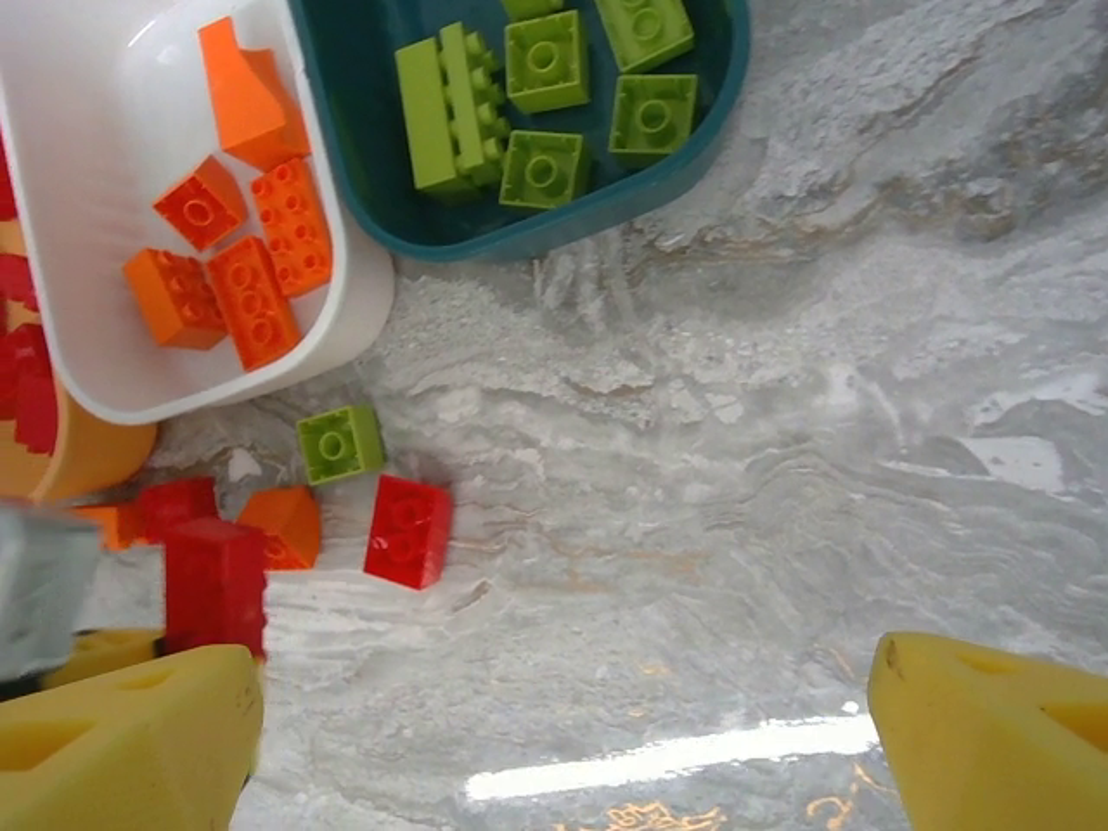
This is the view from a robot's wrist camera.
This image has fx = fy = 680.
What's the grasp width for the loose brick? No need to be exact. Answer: 36 millimeters
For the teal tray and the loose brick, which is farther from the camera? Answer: the loose brick
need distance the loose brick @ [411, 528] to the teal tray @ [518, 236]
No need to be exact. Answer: 143 millimeters
